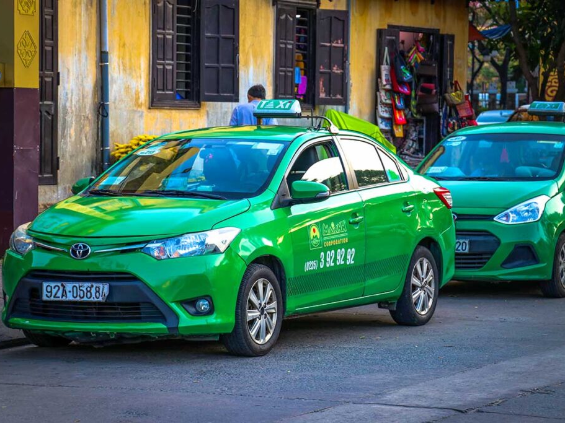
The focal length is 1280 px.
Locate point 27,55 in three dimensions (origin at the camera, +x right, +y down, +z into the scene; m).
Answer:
(-2.72, -1.67, 13.63)

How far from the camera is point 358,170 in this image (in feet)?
32.6

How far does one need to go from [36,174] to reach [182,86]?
20.4ft

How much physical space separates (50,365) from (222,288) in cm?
125

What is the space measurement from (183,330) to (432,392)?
1684 millimetres

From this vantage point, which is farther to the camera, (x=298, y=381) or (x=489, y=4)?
(x=489, y=4)

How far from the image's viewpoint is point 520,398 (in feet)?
23.8

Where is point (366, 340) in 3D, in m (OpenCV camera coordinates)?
(0.63, 0.97, 9.58)

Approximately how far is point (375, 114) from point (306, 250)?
15055 mm

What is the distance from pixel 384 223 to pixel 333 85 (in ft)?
43.0

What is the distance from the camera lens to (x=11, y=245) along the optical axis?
8.71 metres

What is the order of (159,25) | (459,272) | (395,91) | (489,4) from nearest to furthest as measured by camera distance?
(459,272), (159,25), (395,91), (489,4)

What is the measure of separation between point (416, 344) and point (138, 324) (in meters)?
2.30

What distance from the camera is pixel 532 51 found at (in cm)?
2511

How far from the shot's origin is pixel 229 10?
20.2 m

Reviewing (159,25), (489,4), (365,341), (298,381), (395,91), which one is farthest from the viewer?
(489,4)

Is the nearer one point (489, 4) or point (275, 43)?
point (275, 43)

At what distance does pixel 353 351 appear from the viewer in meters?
9.01

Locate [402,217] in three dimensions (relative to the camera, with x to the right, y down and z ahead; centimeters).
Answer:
(96, 4, 1018)

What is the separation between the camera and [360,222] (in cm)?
961

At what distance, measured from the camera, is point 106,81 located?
1802 centimetres

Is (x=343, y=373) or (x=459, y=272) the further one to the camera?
(x=459, y=272)

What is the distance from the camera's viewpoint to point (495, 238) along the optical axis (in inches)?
479
